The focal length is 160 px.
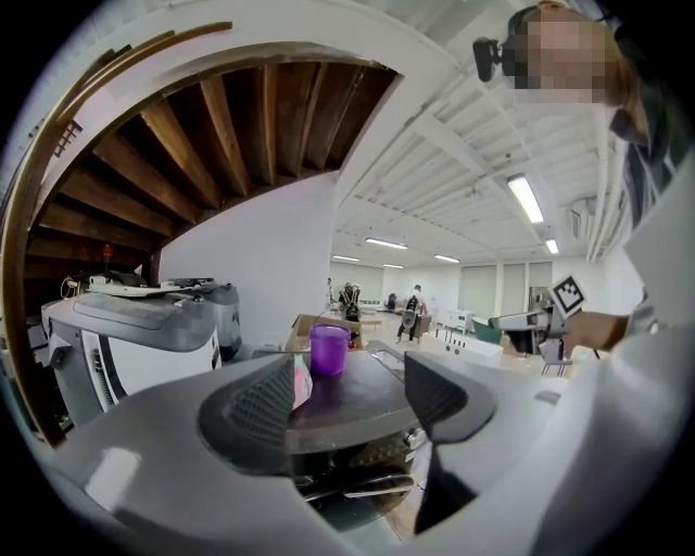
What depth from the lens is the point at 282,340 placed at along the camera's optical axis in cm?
151.3

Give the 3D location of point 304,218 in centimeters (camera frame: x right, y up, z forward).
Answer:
(-46.1, 58.4, 159.1)

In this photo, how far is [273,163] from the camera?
113.4 centimetres

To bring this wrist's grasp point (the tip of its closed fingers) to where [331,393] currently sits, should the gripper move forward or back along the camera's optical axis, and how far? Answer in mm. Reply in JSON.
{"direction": "forward", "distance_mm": 347}

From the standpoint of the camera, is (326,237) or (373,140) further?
(326,237)

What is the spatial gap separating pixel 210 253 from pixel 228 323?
0.742m

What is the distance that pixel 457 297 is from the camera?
5.211 metres

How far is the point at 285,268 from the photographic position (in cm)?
152.6

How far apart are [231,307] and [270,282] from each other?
488mm

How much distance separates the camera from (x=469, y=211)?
2.236 meters

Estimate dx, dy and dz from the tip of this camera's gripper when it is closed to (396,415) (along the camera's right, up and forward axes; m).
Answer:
(0.124, -0.338, 0.258)

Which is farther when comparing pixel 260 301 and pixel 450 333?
pixel 450 333

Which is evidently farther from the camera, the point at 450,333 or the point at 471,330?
the point at 471,330

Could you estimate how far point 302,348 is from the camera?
3.353ft

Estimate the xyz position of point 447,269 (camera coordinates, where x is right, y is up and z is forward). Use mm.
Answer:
(3682, 227, 5620)

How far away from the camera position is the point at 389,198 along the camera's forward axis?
7.801ft

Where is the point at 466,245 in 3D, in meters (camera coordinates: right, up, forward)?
(3.136, 0.808, 3.838)

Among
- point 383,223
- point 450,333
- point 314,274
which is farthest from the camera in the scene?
point 383,223

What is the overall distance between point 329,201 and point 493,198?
2.231 meters

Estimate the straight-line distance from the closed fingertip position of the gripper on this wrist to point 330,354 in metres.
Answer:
0.528

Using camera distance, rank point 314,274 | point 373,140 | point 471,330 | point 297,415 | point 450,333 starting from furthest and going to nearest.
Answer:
point 471,330
point 450,333
point 314,274
point 373,140
point 297,415

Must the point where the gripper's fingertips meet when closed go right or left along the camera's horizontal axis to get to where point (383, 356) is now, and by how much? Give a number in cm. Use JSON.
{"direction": "right", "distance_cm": 31.8}

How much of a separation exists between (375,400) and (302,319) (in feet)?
2.803

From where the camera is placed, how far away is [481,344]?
2338 millimetres

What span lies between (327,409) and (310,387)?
8.6cm

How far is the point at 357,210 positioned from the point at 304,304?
207.4 centimetres

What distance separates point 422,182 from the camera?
185.8 cm
